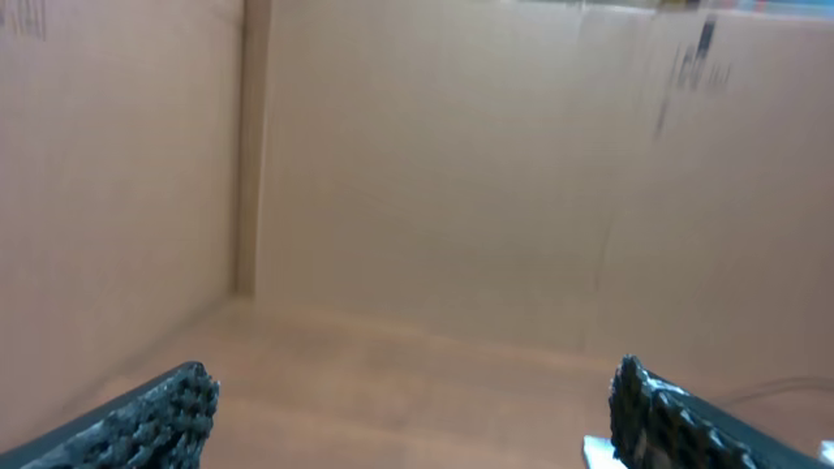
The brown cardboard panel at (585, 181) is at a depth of 92.1 cm.
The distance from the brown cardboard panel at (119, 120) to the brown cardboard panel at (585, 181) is 87.2 cm.
